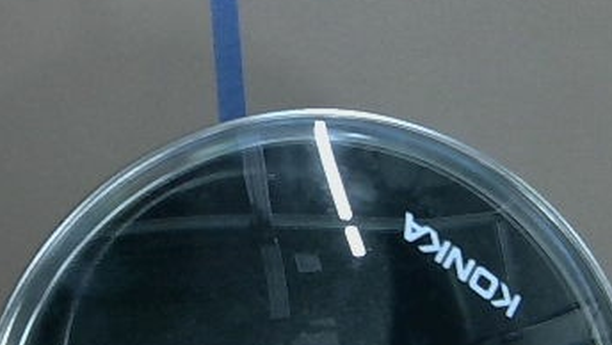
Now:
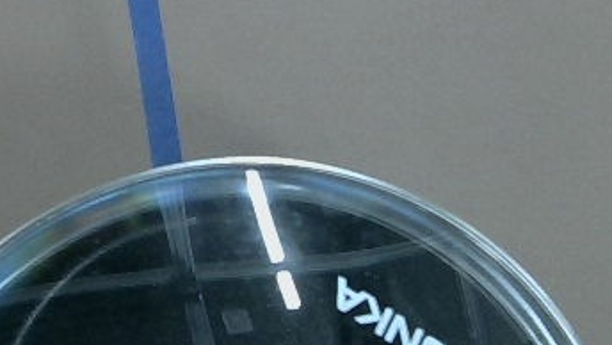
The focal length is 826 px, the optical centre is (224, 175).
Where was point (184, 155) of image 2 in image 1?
[250, 110]
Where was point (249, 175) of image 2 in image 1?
[314, 129]
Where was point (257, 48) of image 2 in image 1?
[321, 19]
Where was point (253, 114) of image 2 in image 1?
[314, 79]
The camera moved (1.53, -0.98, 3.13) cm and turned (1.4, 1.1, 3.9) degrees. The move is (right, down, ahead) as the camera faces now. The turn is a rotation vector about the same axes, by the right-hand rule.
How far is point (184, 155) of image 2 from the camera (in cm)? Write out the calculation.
Match in image 1: (250, 110)
Lens distortion: small
With the camera's turn undone = (250, 110) rotated by (-1.4, -1.1, -3.9) degrees = (230, 129)
Parallax in x = 230 - 184 = 46 px
Pixels from centre = 230 - 224 = 6 px
Depth = (focal length * move right - pixels from centre * move ahead) / parallax = (826 * 1.53 - 6 * 3.13) / 46 = (1263.78 - 18.78) / 46 = 1245 / 46 = 27.1 cm
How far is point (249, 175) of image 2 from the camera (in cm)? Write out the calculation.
Match in image 1: (314, 129)
Lens distortion: small
With the camera's turn undone = (314, 129) rotated by (-1.4, -1.1, -3.9) degrees = (295, 144)
Parallax in x = 295 - 249 = 46 px
Pixels from centre = 295 - 224 = 71 px
Depth = (focal length * move right - pixels from centre * move ahead) / parallax = (826 * 1.53 - 71 * 3.13) / 46 = (1263.78 - 222.23) / 46 = 1041.55 / 46 = 22.6 cm
